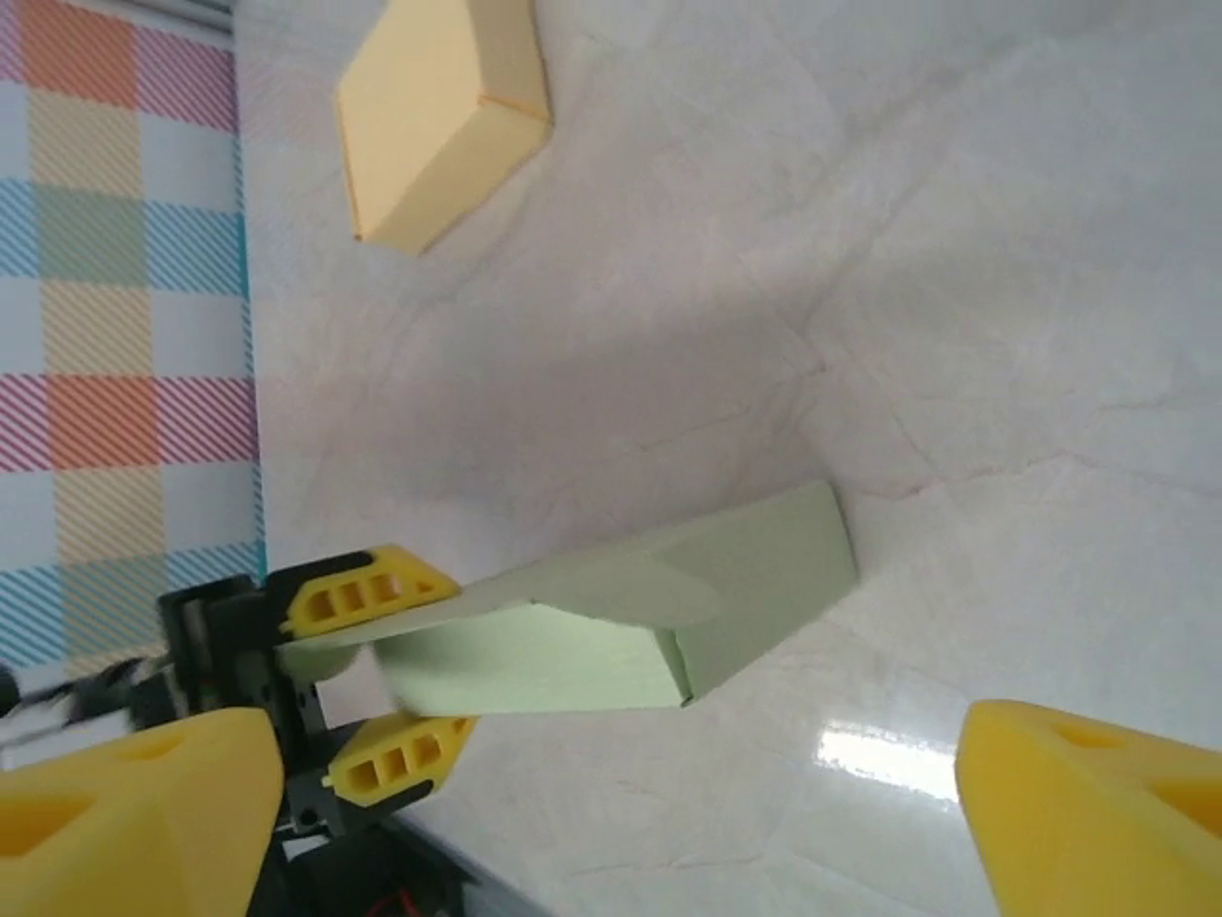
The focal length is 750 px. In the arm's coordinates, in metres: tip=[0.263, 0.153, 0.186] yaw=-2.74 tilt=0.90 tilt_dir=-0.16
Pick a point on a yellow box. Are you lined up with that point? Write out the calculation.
Yellow box: at (443, 109)
Going straight down, the gripper lands at: (1065, 563)
Gap right in the image ~ -0.263 m
Gap up in the image ~ 0.203 m
Image right, in the arm's axes = (cos(yaw), sin(yaw)) = (cos(-2.74), sin(-2.74)) = (-0.920, -0.391)
Image up, in the arm's axes = (-sin(yaw), cos(yaw)) = (0.391, -0.920)
Move = gap right * image right + gap up * image up = -0.263 * (-0.920, -0.391) + 0.203 * (0.391, -0.920) = (0.321, -0.084) m
Goal = tip + move = (0.263, 0.153) + (0.321, -0.084) = (0.584, 0.069) m
Distance to move = sqrt(0.321**2 + (-0.084)**2) = 0.332 m
Lined up (within 0.02 m)? 0.332 >= 0.02, so no
